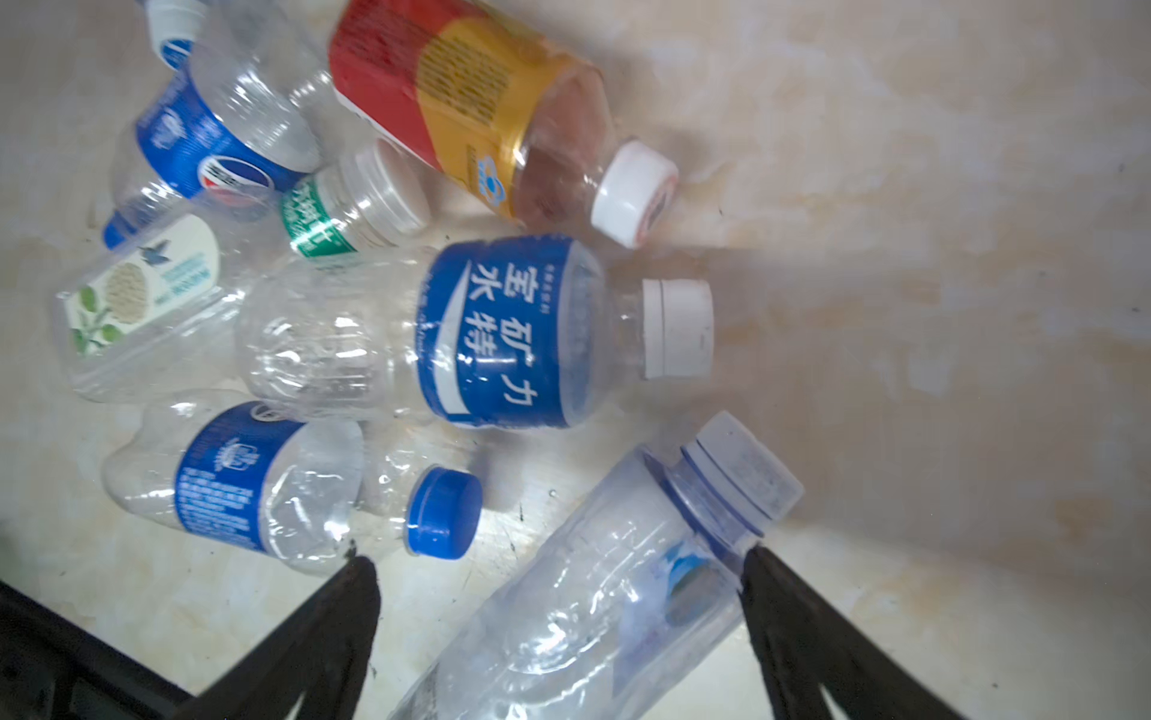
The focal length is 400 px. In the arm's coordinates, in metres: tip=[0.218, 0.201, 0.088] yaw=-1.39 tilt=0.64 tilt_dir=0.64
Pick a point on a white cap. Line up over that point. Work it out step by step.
White cap: pixel (641, 178)
Spot straight below the gripper: (612, 491)
Error right in the picture ≈ 0.020 m
Error up in the picture ≈ 0.101 m
Picture right, in the arm's axes = (cos(yaw), sin(yaw)) = (cos(-1.39), sin(-1.39)) = (0.180, -0.984)
Picture up, in the arm's axes = (-sin(yaw), cos(yaw)) = (0.984, 0.180)
Move = error right * picture right + error up * picture up = 0.020 * (0.180, -0.984) + 0.101 * (0.984, 0.180) = (0.103, -0.001) m
New position = tip + move = (0.218, 0.201) + (0.103, -0.001) = (0.321, 0.200) m
Length of the move = sqrt(0.103^2 + (-0.001)^2) = 0.103 m
Lined up already (within 0.02 m)? 0.103 >= 0.02, so no
